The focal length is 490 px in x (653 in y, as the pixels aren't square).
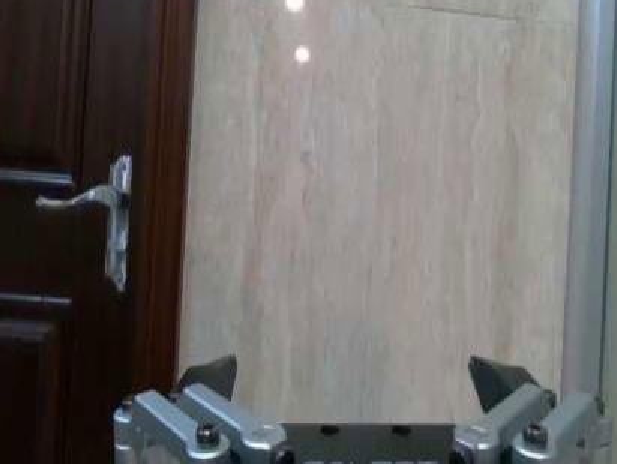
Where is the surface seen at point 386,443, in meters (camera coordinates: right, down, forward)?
(0.023, 0.045, 0.139)

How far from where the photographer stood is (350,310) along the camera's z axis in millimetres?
668

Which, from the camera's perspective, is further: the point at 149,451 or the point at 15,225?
the point at 15,225

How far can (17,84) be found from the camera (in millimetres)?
764

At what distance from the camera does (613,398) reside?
0.66m

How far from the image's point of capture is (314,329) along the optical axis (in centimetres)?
66.8

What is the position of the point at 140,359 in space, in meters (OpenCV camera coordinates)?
(-0.218, 0.124, 0.645)

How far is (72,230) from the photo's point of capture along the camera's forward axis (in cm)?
76.4

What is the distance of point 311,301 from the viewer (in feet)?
2.19

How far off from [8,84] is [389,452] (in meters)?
0.82

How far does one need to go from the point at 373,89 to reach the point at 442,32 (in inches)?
4.55

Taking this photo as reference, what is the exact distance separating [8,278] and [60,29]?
0.988 feet

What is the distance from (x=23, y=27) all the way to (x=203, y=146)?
353 millimetres

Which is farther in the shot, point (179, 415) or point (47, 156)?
point (47, 156)

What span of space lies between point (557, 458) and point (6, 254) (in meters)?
0.83

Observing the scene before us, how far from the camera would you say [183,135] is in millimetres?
641

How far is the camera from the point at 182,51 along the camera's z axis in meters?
0.64

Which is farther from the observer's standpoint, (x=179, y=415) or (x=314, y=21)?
(x=314, y=21)

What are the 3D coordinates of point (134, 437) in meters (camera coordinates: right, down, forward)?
(-0.055, 0.049, 0.157)

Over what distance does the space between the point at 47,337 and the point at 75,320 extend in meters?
0.05

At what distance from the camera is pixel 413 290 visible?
0.67m
